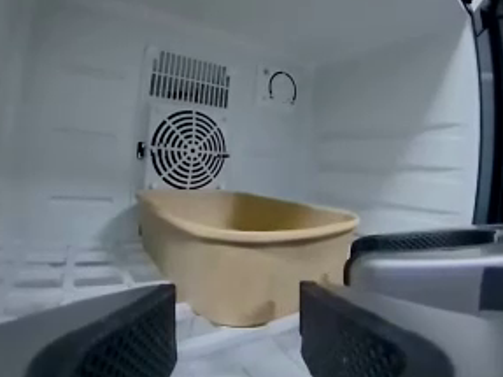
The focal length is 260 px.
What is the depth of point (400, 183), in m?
0.246
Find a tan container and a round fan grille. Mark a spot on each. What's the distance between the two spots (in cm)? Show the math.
Tan container: pixel (237, 253), depth: about 11.6 cm
Round fan grille: pixel (186, 144), depth: about 25.9 cm
Offset in the image plane: about 7.5 cm
Depth offset = 25.9 - 11.6 = 14.3 cm
Distance = sqrt(offset in the image plane^2 + depth offset^2) = sqrt(7.5^2 + 14.3^2) = 16.1 cm
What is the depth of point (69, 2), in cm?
20.1
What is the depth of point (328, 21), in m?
0.237
